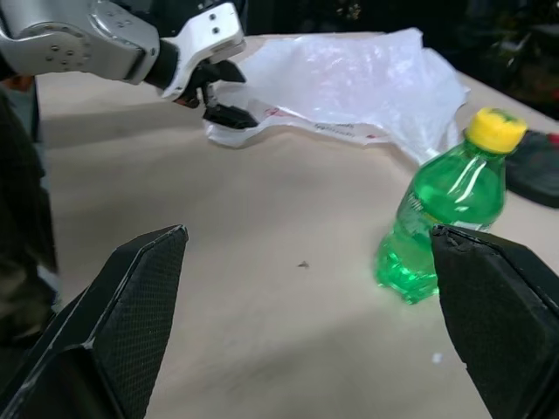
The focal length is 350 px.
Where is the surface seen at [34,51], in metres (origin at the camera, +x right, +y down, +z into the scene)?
(-0.182, -0.119, 0.257)

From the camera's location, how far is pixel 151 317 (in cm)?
7.4

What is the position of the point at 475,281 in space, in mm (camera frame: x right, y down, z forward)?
(45, 16, 77)

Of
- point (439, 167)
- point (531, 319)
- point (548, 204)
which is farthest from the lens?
point (548, 204)

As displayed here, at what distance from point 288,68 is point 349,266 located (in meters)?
0.331

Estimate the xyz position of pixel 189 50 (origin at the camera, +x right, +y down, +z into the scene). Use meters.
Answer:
(-0.083, -0.155, 0.331)

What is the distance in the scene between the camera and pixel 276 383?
211 mm

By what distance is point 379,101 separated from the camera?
1.488 ft

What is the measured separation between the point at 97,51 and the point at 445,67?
0.423 m

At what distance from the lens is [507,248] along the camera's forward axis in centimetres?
7.4

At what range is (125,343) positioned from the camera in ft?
0.208

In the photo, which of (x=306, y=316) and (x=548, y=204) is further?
(x=548, y=204)

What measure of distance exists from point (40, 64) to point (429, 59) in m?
0.457

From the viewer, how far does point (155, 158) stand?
0.372 metres

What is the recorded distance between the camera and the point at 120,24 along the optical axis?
0.954ft

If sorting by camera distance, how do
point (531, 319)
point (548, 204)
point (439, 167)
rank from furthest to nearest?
1. point (548, 204)
2. point (439, 167)
3. point (531, 319)

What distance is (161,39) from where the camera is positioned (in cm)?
32.8

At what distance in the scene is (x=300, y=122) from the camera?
444mm

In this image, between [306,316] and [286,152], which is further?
[286,152]

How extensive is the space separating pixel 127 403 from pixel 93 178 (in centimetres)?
32.2

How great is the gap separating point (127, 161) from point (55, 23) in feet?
0.471

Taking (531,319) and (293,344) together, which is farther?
(293,344)

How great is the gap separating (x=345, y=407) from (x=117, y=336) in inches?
7.26
